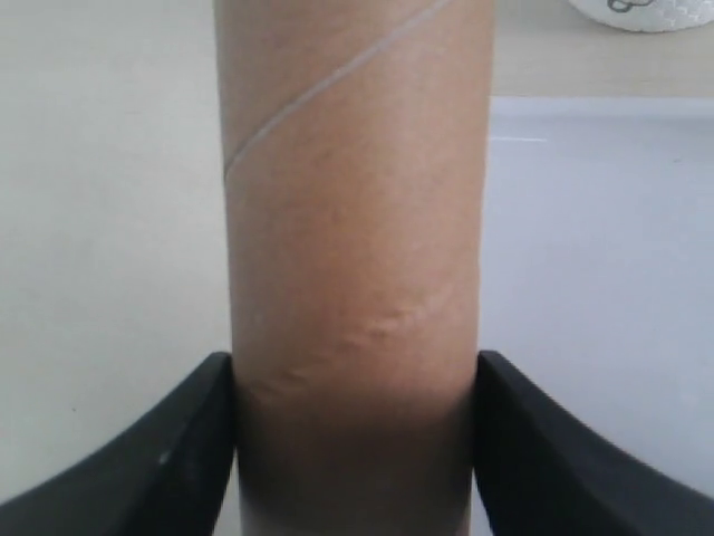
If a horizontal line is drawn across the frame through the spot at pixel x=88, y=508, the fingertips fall above it.
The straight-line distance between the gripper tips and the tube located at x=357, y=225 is 2 in.
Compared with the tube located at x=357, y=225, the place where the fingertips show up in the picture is lower.
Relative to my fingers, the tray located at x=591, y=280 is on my right.
